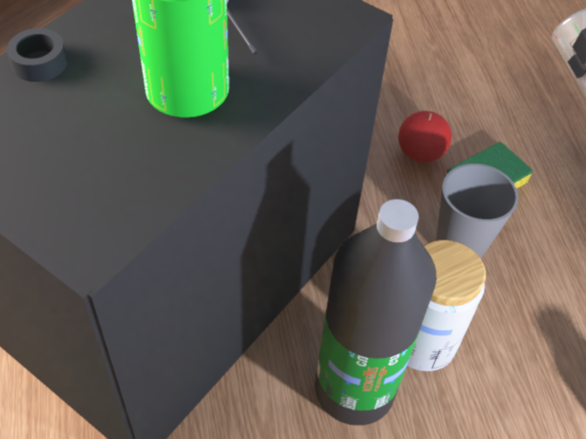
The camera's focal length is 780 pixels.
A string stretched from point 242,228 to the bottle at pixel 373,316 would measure fourteen centimetres.
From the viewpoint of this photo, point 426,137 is one hundred one centimetres away.
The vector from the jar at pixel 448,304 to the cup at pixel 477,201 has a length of twenty-three centimetres.
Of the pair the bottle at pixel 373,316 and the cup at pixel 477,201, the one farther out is the cup.
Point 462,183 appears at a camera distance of ninety-three centimetres.
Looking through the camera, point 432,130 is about one hundred one centimetres away.
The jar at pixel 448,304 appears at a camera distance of seventy-five centimetres.
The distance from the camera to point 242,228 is sixty-eight centimetres.
